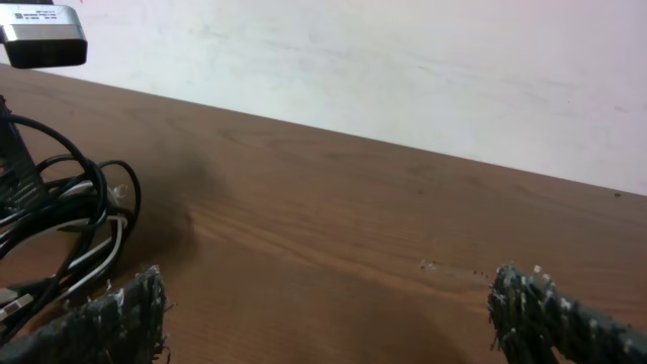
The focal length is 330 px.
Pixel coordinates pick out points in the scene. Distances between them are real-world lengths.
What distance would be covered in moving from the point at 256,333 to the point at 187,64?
56.0cm

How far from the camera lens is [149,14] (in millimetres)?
617

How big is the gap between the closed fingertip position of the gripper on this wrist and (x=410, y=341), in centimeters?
21.2

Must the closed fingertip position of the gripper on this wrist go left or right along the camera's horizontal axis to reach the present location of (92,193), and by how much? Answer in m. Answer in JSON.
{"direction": "left", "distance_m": 0.161}

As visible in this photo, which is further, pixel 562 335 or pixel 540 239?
pixel 540 239

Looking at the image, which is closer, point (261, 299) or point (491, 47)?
point (261, 299)

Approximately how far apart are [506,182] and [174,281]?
50.0cm

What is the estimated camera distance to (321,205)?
0.41m

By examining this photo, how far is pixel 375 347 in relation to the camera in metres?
0.26

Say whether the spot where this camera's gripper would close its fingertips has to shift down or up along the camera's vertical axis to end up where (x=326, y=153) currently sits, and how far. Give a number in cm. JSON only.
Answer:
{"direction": "up", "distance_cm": 8.0}

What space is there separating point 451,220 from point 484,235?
0.137 feet

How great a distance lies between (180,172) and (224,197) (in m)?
0.09

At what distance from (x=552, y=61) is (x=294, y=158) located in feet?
1.37

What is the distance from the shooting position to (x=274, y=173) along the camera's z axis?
1.540 ft

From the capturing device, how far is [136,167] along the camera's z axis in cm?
44.3

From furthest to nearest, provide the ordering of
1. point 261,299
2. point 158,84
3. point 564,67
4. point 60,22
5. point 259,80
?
point 158,84 → point 259,80 → point 564,67 → point 261,299 → point 60,22

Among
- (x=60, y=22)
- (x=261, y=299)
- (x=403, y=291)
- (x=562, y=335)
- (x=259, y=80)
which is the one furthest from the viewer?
(x=259, y=80)

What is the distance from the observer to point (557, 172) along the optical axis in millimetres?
562

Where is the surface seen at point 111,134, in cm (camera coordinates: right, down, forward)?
(-33.0, -7.2, 51.4)

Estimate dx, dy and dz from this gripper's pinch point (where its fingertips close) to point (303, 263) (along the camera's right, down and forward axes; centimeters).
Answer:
(-1.7, 4.8, 23.3)

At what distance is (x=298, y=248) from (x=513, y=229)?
281 mm

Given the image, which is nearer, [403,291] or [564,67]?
[403,291]

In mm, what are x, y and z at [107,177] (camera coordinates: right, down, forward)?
(-271, -4, 415)

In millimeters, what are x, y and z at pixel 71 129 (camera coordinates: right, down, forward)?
(-393, -80, 512)

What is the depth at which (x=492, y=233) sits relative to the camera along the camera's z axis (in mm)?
408

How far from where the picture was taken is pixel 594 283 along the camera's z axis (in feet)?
1.15

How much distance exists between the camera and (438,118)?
570mm
